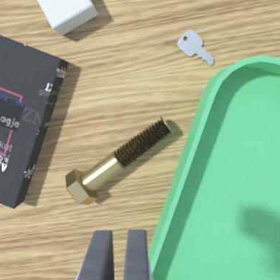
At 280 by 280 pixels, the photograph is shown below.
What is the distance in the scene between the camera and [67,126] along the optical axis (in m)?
0.28

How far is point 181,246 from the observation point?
289 mm

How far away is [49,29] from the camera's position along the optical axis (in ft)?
0.88

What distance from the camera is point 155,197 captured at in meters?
0.29

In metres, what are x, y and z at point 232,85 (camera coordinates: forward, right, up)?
(0.266, 0.084, 0.050)

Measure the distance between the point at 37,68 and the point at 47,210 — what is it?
140 millimetres

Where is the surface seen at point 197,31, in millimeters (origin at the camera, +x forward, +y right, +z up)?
(264, 51, 97)

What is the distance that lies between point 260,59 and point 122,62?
117 millimetres

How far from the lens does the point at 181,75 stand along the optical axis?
27.0 centimetres

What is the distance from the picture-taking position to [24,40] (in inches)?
10.65

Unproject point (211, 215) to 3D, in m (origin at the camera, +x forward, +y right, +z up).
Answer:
(0.283, 0.071, -0.074)

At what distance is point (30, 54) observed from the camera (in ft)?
0.81

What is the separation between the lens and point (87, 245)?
29.5 cm

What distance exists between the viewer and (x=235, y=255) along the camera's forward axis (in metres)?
0.29
